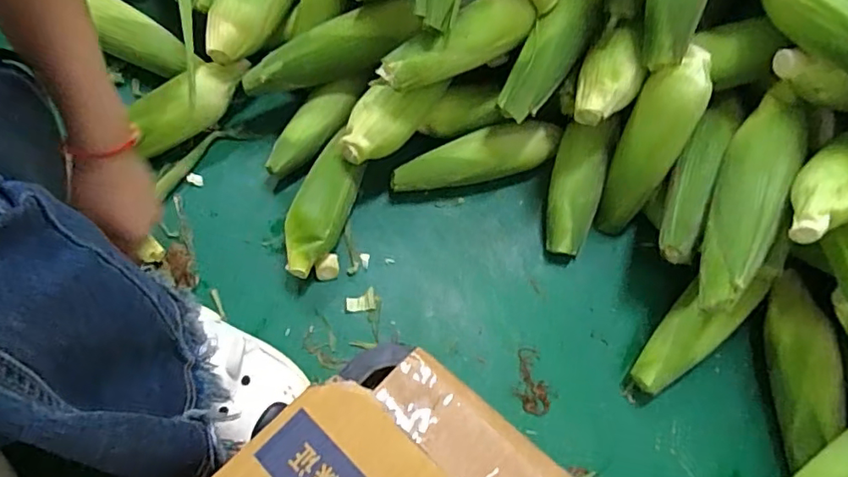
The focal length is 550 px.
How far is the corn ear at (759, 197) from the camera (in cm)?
55.8
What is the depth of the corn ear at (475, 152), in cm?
67.9
